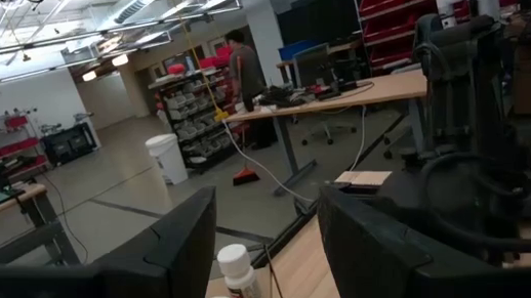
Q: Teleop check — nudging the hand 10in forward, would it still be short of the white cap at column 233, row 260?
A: No.
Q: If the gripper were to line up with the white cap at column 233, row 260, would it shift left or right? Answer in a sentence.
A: With respect to the fingers, the white cap at column 233, row 260 is located on the left.
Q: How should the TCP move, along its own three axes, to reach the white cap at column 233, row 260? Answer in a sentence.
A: The TCP reaches the white cap at column 233, row 260 after a tool-frame translation of 0.8in to the left, 6.9in down and 7.3in forward.
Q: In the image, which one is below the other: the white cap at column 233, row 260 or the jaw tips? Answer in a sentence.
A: In the image, the white cap at column 233, row 260 is below the jaw tips.
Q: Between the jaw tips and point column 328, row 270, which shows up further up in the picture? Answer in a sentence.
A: The jaw tips are further up in the picture.
